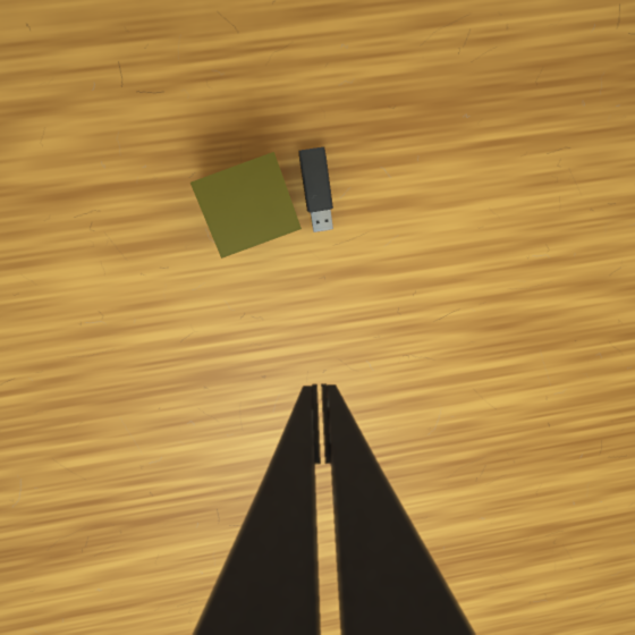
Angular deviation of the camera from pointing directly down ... 17°
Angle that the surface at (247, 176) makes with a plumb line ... 90°
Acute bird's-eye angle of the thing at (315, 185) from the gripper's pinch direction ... 84°
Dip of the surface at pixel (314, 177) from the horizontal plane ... 0°
